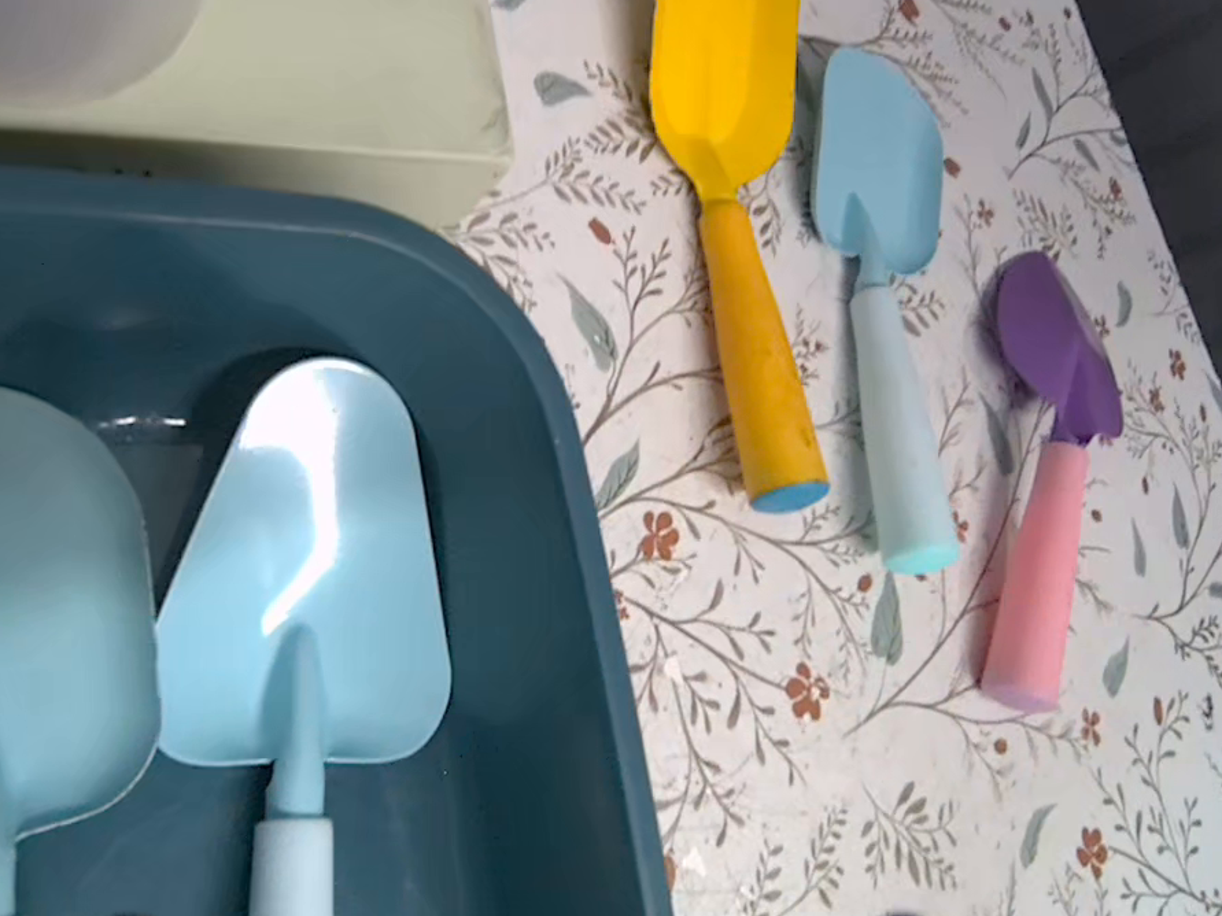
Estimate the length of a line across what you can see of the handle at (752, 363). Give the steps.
Actual span ≈ 10.6 cm
Edge pixels: (707, 201), (794, 510)
Span in the image = sqrt((794 - 707)^2 + (510 - 201)^2) = 321 px
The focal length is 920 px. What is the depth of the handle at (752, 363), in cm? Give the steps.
Depth = focal length * actual span / span in the image = 920 * 10.6 / 321 = 30.4 cm
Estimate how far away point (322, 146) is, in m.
0.218
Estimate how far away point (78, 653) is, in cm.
19.4
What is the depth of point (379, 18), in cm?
23.3
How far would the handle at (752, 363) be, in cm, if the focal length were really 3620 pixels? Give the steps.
Depth = focal length * actual span / span in the image = 3620 * 10.6 / 321 = 119.5 cm
